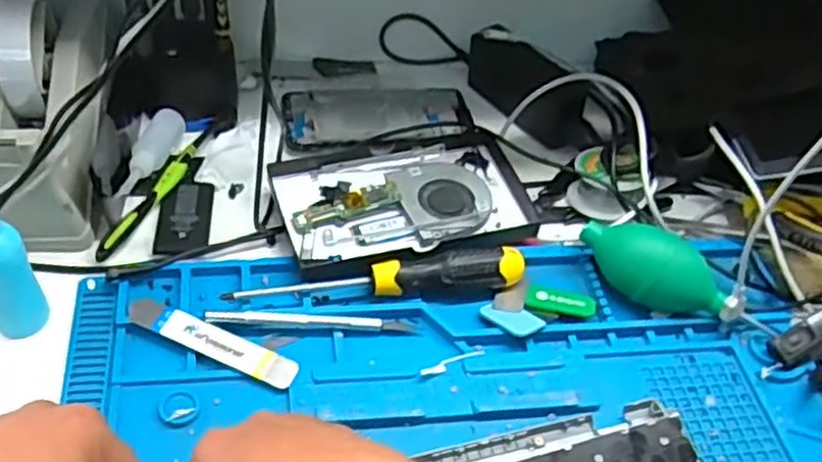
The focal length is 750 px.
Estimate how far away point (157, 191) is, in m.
0.546
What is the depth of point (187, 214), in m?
0.541
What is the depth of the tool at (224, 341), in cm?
47.1
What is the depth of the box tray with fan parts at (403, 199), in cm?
55.0
